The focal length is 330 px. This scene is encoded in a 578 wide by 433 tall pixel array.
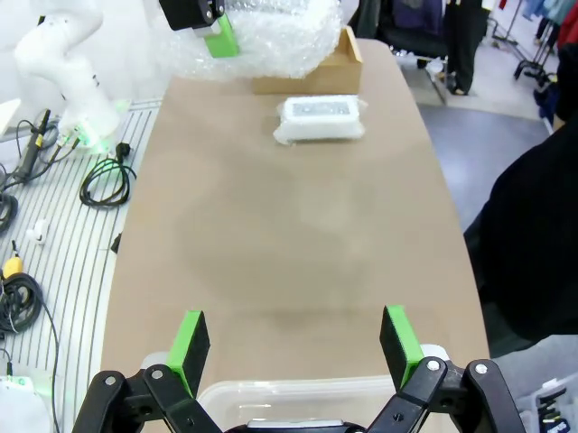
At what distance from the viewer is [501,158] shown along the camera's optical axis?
1870mm

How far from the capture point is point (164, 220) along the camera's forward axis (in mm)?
542

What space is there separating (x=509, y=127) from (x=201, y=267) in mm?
2525

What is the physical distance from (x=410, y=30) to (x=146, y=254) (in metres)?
2.28

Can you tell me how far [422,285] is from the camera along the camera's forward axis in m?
0.48

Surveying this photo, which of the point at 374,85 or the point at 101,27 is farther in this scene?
the point at 101,27

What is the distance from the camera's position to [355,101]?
24.19 inches

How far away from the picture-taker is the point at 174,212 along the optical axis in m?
0.55

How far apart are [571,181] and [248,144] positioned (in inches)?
23.18

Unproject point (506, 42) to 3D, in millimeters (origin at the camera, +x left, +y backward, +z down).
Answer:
(-2588, -2872, -2165)

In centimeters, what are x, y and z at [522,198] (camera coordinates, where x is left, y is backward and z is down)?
(-44.1, -51.1, -4.9)

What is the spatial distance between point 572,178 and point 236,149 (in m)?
0.61

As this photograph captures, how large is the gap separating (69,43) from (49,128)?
436 mm

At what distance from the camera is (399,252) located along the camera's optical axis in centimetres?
51.1

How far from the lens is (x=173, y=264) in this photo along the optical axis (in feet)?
1.64

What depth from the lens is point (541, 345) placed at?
126.3 centimetres

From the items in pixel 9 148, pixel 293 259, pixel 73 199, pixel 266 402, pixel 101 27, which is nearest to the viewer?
pixel 266 402

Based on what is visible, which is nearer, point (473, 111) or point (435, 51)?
point (435, 51)

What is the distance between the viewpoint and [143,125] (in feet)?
2.82

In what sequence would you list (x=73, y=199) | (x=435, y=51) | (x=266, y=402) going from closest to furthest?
(x=266, y=402)
(x=73, y=199)
(x=435, y=51)

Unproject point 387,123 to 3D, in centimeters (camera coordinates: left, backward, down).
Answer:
(-21.2, -66.4, -21.7)

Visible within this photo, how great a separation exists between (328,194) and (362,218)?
74 mm

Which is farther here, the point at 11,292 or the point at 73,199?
the point at 73,199
